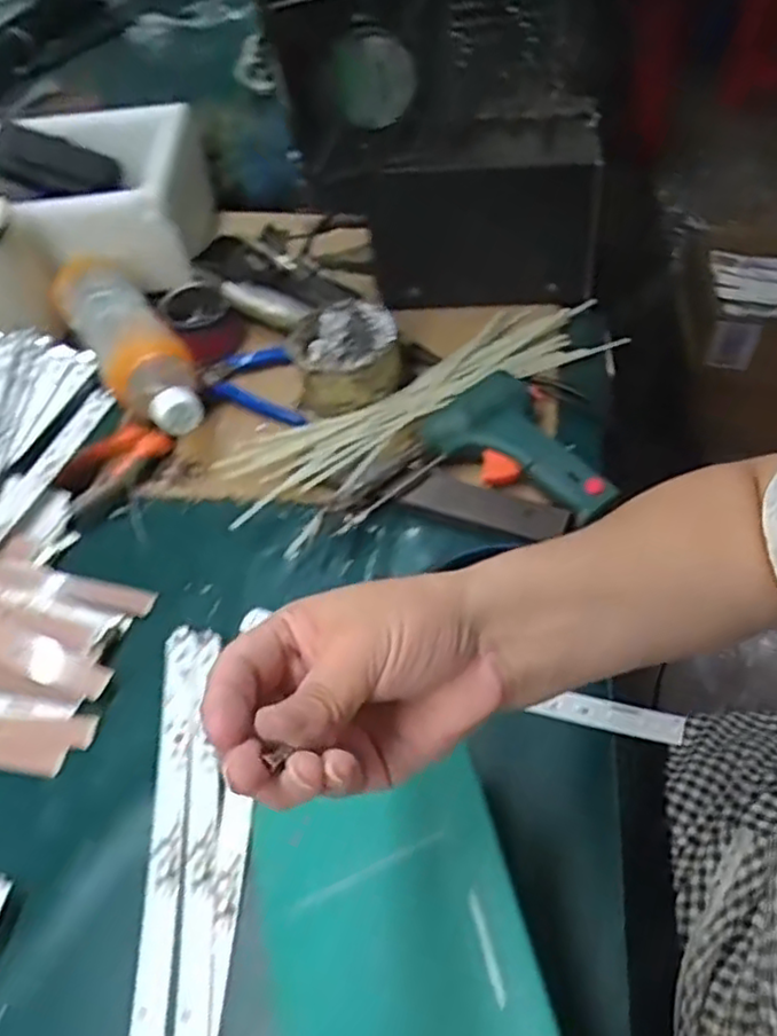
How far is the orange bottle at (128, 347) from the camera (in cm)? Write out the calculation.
Edge pixels: (66, 264), (196, 428)
Actual size ≈ 16.8 cm
Size in the image = √((196 - 66)² + (428 - 264)²) = 209 px
Focal length ≈ 750 px
Depth = focal length × actual size / size in the image = 750 × 16.8 / 209 = 60.3 cm
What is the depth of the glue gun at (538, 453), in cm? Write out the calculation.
Edge pixels: (434, 413), (614, 498)
Actual size ≈ 14.6 cm
Size in the image = √((614 - 434)² + (498 - 413)²) = 199 px
Depth = focal length × actual size / size in the image = 750 × 14.6 / 199 = 55.0 cm
